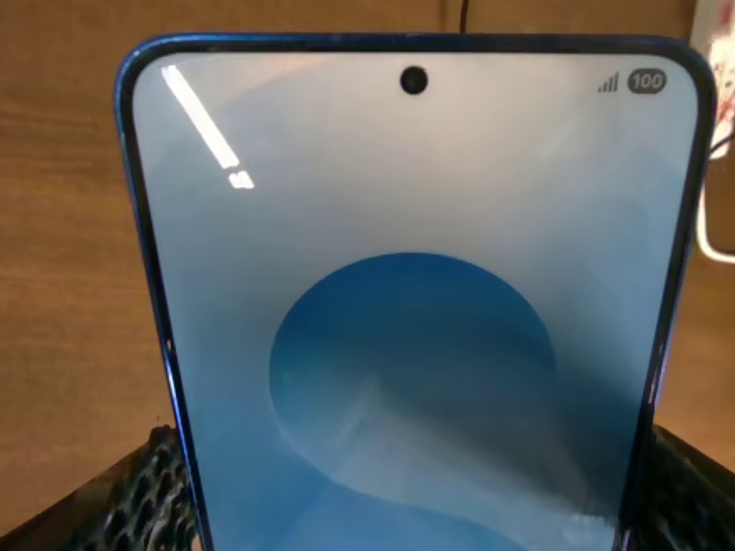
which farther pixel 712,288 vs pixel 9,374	pixel 712,288
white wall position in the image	no white wall in view
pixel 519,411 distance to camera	81 millimeters
